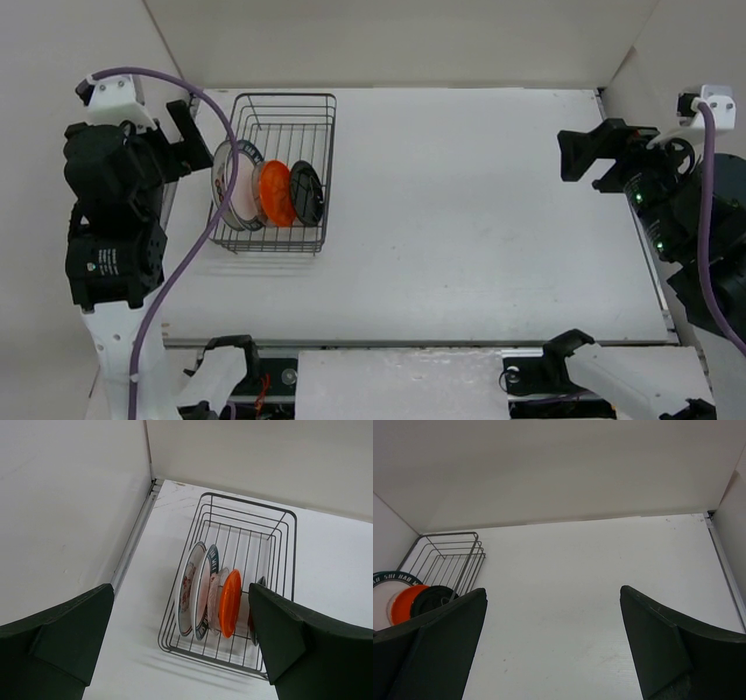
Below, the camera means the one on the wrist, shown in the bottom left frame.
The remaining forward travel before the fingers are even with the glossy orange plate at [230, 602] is 0.154 m.
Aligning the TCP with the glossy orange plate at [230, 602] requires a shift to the right.
